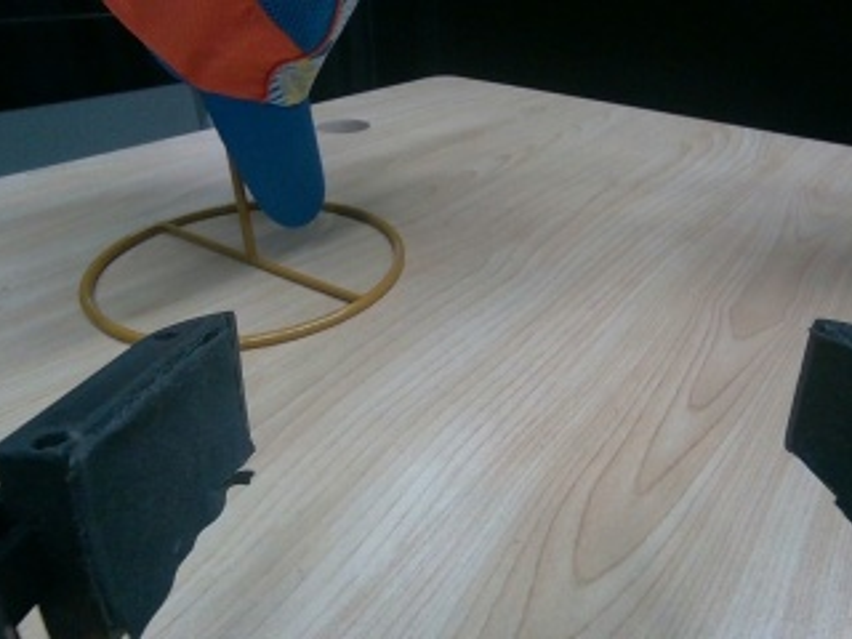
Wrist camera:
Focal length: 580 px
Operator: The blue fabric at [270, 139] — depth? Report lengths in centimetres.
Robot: 27.1
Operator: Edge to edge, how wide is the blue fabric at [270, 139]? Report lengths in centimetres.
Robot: 3.9
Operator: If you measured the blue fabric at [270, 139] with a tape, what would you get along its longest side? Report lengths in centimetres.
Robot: 6.7
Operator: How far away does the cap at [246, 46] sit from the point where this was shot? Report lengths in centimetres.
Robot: 23.6
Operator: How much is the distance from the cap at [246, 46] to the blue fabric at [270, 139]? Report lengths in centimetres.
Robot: 4.5
